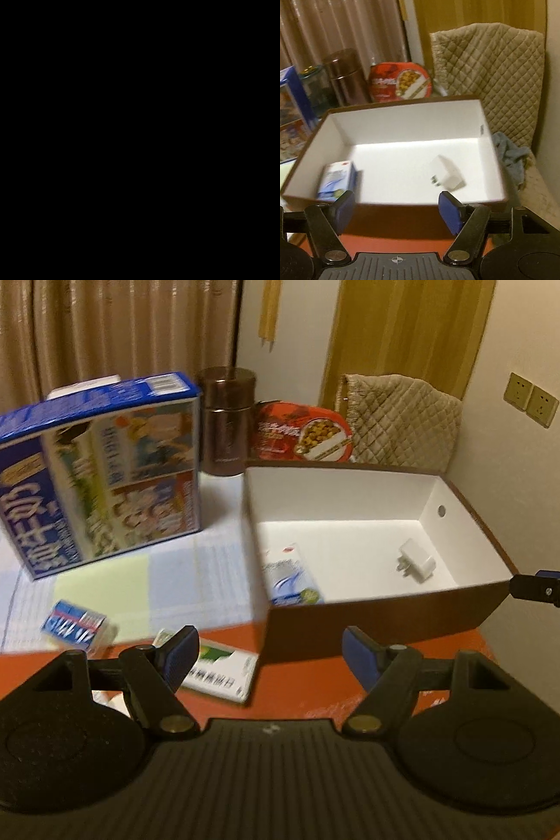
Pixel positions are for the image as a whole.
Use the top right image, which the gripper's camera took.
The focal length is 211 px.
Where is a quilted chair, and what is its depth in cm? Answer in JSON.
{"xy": [490, 68], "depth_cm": 61.1}
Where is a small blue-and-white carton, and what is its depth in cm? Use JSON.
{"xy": [336, 180], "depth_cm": 40.2}
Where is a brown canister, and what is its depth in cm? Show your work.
Location: (347, 77)
Opposite edges: (331, 85), (364, 73)
Size in pixels = sqrt((364 - 331)^2 + (85 - 73)^2) = 35 px
Actual size ≈ 10.2 cm
Depth = focal length * actual size / size in pixels = 211 * 10.2 / 35 = 61.5 cm
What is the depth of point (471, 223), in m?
0.08
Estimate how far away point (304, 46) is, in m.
1.33
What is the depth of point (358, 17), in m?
1.21
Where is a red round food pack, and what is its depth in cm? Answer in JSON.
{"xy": [400, 82], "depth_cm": 59.3}
